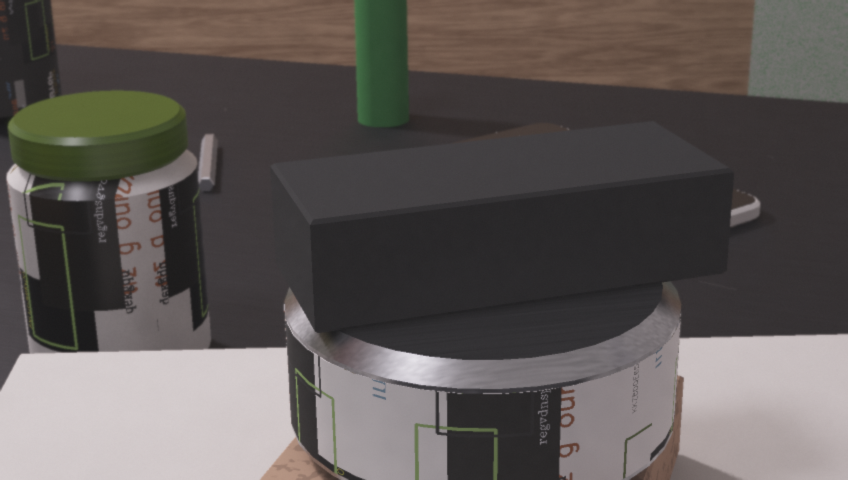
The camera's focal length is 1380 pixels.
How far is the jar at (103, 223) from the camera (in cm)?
46.5
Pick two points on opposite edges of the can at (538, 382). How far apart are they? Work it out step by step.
Physical size ≈ 8.1 cm
Opposite edges: (289, 386), (676, 380)
Apparent size = √((676 - 289)² + (386 - 380)²) = 387 px
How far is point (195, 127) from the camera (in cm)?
77.2
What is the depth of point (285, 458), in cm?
29.6
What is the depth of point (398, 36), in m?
0.75
